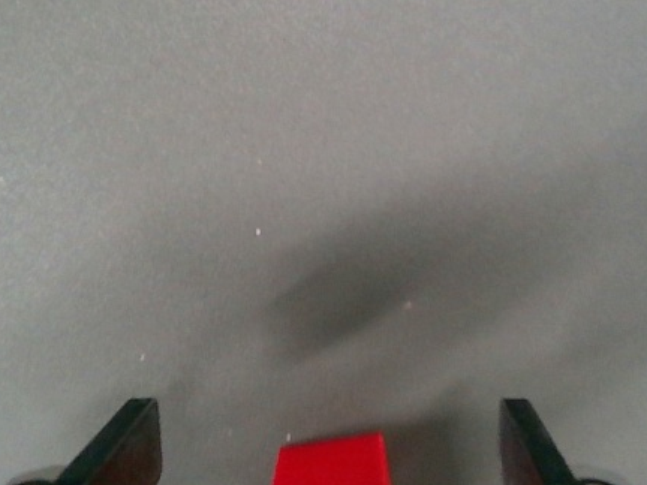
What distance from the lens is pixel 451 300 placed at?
178 millimetres

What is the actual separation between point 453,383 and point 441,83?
0.094m

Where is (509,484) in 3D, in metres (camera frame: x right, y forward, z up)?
(0.044, 0.138, -0.058)

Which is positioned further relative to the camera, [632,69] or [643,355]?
[643,355]

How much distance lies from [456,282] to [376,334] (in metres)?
0.030

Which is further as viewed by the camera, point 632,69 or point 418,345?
point 418,345

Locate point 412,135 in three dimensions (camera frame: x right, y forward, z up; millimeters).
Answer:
(26, 165, 31)

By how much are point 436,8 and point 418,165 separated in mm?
44

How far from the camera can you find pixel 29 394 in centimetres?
19.2

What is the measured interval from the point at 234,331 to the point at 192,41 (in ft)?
0.286

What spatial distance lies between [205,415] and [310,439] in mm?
35

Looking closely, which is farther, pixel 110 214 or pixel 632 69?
pixel 110 214

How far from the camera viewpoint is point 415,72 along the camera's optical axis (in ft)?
0.526

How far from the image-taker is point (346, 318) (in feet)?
0.593

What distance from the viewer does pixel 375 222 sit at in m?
0.173

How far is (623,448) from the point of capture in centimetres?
18.7

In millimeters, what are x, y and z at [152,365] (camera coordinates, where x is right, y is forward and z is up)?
(-54, 188, -39)

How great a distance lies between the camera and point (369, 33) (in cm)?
15.8

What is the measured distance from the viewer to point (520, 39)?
156mm

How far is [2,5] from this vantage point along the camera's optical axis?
0.523 ft

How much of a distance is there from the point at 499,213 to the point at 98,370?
135mm
